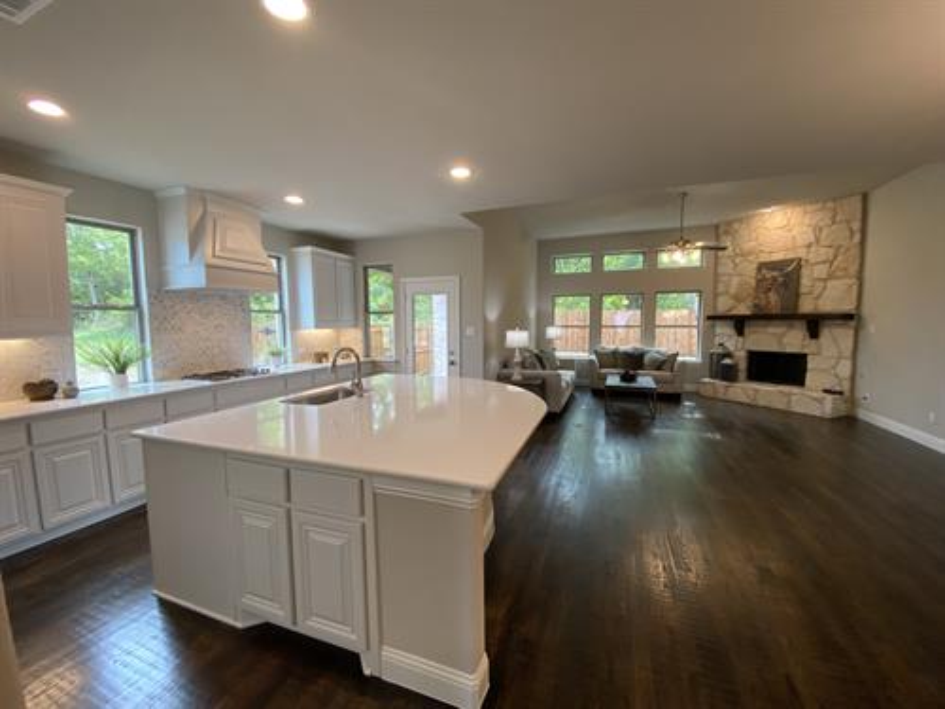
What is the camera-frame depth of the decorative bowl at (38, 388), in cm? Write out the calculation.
Edges: (23, 392), (58, 387)
Actual size parallel to the image plane ≈ 25.9 cm
Apparent size = √((58 - 23)² + (392 - 387)²) = 35 px
Focal length ≈ 400 px
Distance = focal length · actual size / apparent size = 400 · 25.9 / 35 = 296.0 cm
